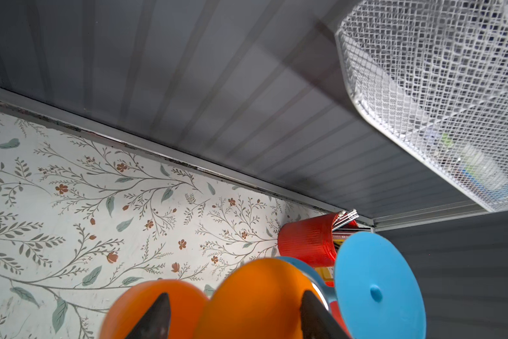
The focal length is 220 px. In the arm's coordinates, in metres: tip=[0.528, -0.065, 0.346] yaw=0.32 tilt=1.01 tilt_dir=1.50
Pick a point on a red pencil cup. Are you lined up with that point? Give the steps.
Red pencil cup: at (304, 238)
Going straight down, the gripper lands at: (232, 306)
Gap right in the picture: about 0.331 m
Gap up in the picture: about 0.100 m
Picture right, in the arm's axes = (cos(yaw), sin(yaw)) = (cos(0.32), sin(0.32)) = (0.949, 0.315)
Picture up, in the arm's axes = (-sin(yaw), cos(yaw)) = (-0.315, 0.949)
Move = gap right * picture right + gap up * picture up = 0.331 * (0.949, 0.315) + 0.100 * (-0.315, 0.949) = (0.283, 0.199) m
Target = tip + move = (0.528, -0.065) + (0.283, 0.199) = (0.811, 0.134) m
Length of the move = sqrt(0.283^2 + 0.199^2) = 0.346 m
Lined up (within 0.02 m)? 0.346 >= 0.02, so no
